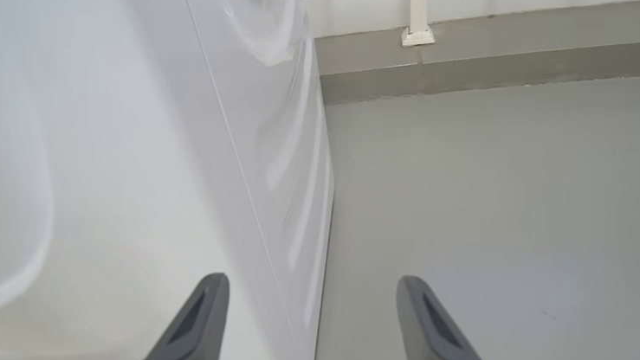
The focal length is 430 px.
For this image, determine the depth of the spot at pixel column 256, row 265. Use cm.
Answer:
26 cm
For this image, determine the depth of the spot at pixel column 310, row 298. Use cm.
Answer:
41 cm
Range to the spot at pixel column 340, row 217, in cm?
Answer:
59 cm
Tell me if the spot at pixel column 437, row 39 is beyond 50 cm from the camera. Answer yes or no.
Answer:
Yes
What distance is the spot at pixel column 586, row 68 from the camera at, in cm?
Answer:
76 cm
